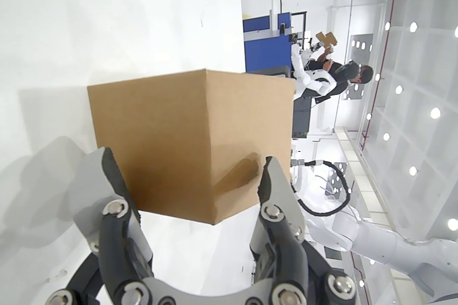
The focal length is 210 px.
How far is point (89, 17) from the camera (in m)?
0.12
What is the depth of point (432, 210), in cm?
432.0
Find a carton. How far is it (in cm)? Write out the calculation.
Location: (184, 138)
Edges: (188, 71), (211, 224)
Apparent size = sqrt((211 - 188)**2 + (224 - 71)**2) = 155 px
Physical size ~ 7.9 cm
Distance = focal length * physical size / apparent size = 210 * 7.9 / 155 = 10.7 cm
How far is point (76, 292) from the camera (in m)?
0.08
